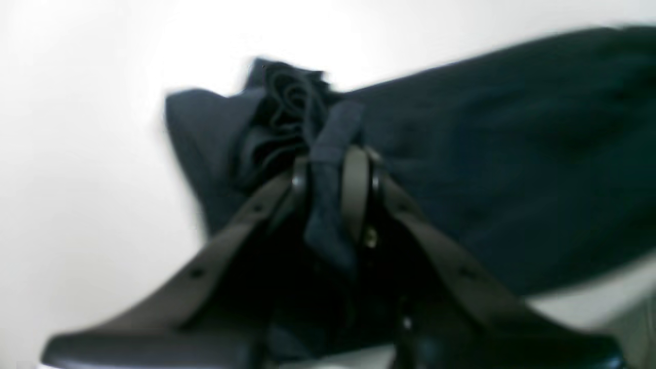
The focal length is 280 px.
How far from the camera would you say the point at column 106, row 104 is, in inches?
8.4 in.
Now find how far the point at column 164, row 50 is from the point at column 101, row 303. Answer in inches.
7.8 in.
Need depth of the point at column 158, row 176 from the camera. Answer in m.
0.206 m.
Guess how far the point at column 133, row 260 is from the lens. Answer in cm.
20.6 cm.
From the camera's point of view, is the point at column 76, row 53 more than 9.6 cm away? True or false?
True.
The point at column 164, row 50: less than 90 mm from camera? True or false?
False.
